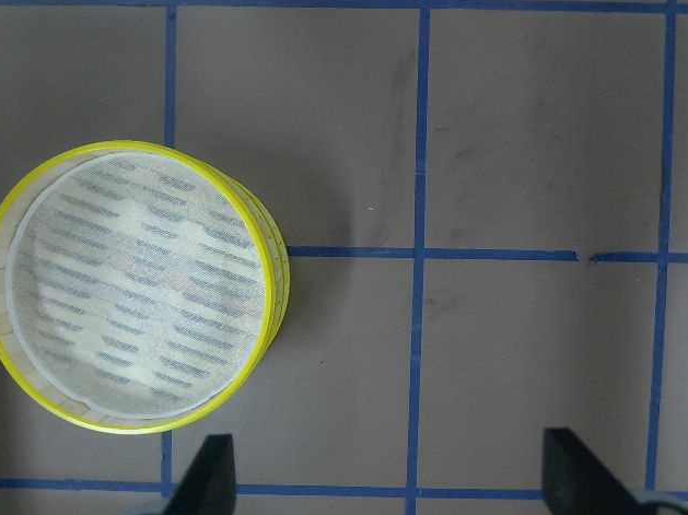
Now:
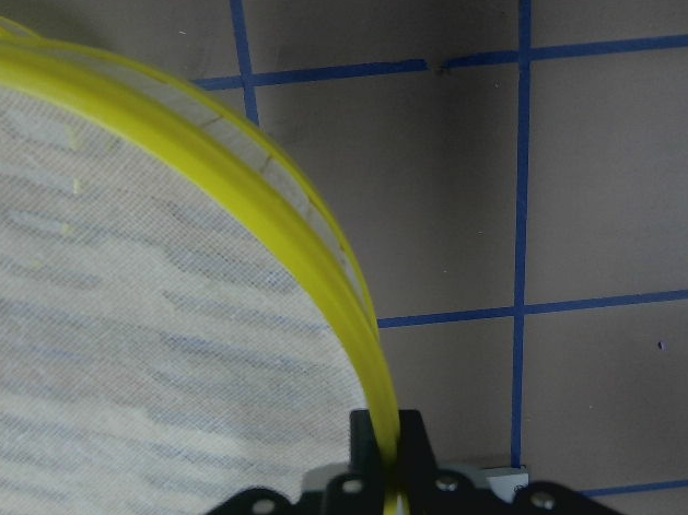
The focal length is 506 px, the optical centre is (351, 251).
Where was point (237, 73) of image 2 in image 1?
[411, 246]
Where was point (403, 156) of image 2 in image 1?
[548, 333]
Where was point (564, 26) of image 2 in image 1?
out of view
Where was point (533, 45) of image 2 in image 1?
[671, 250]
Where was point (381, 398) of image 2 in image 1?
moved
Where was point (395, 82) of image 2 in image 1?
[548, 268]
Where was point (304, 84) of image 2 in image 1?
[468, 261]
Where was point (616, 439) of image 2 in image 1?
out of view
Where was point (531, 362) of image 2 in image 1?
out of view
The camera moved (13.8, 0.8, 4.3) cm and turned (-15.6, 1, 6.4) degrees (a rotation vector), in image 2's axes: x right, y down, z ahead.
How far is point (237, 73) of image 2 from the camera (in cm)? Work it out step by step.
Same point in image 1: (411, 246)
Lens distortion: small
With the camera's turn undone = (411, 246) rotated by (15.6, -1, -6.4) degrees = (395, 98)
Disparity in x = 395 - 237 = 158 px
Pixels from centre = 395 - 351 = 44 px
Depth = (focal length * move right - pixels from centre * move ahead) / disparity = (506 * 13.8 - 44 * 4.3) / 158 = (6982.8 - 189.2) / 158 = 6793.6 / 158 = 43.0 cm
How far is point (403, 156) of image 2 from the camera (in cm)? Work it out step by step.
Same point in image 1: (548, 333)
Lens distortion: small
With the camera's turn undone = (548, 333) rotated by (15.6, -1, -6.4) degrees = (538, 173)
Disparity in x = 538 - 403 = 135 px
Pixels from centre = 538 - 351 = 187 px
Depth = (focal length * move right - pixels from centre * move ahead) / disparity = (506 * 13.8 - 187 * 4.3) / 135 = (6982.8 - 804.1) / 135 = 6178.7 / 135 = 45.8 cm
